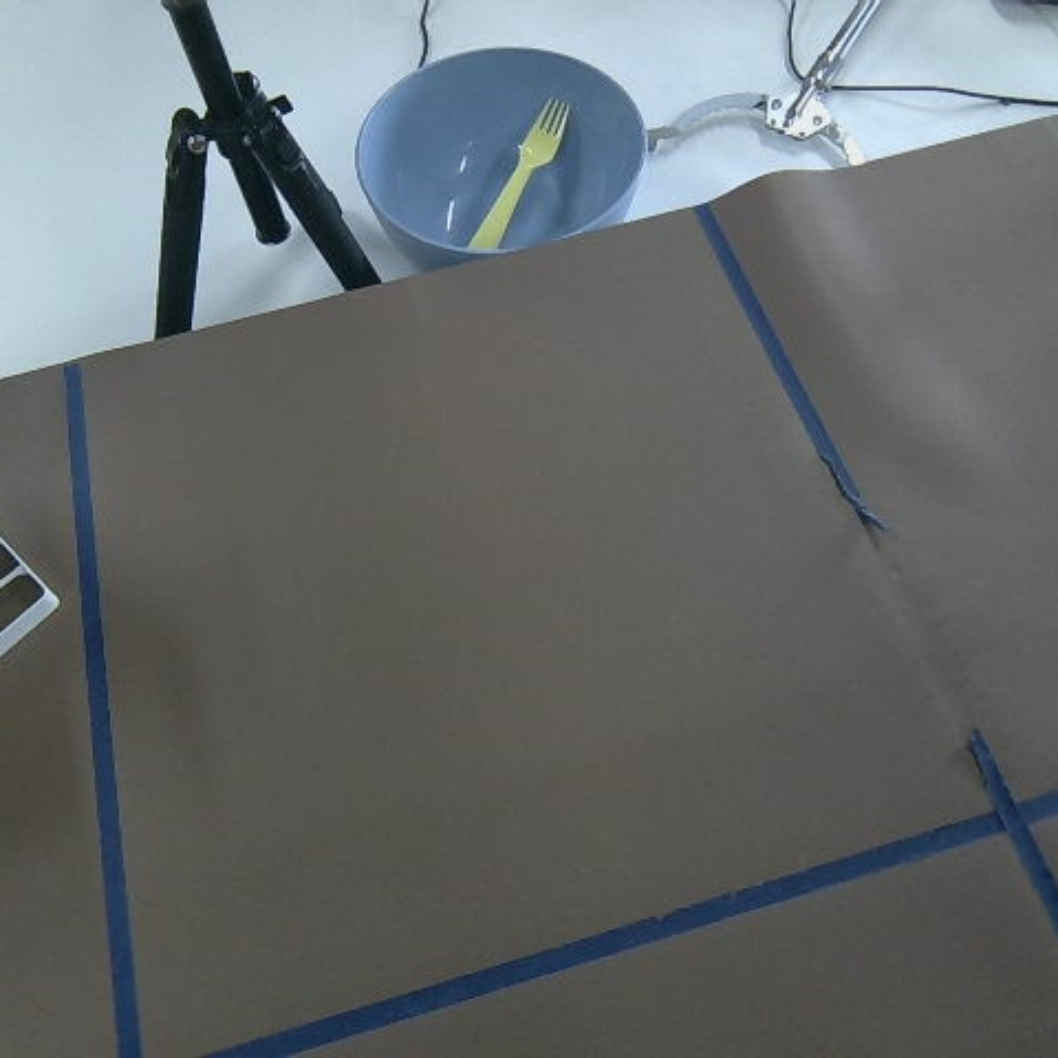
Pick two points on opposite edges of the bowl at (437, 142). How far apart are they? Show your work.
Actual size ~ 19.5 cm
Edges: (360, 183), (638, 114)
Size in the image = sqrt((638 - 360)**2 + (183 - 114)**2) = 286 px
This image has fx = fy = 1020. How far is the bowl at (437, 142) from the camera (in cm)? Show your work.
Distance from the camera = focal length * actual size / size in the image = 1020 * 19.5 / 286 = 69.5 cm
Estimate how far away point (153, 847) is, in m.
0.474
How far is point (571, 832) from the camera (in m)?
0.468
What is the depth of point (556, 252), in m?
0.629
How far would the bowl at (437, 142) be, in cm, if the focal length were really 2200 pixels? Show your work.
Distance from the camera = focal length * actual size / size in the image = 2200 * 19.5 / 286 = 150.0 cm
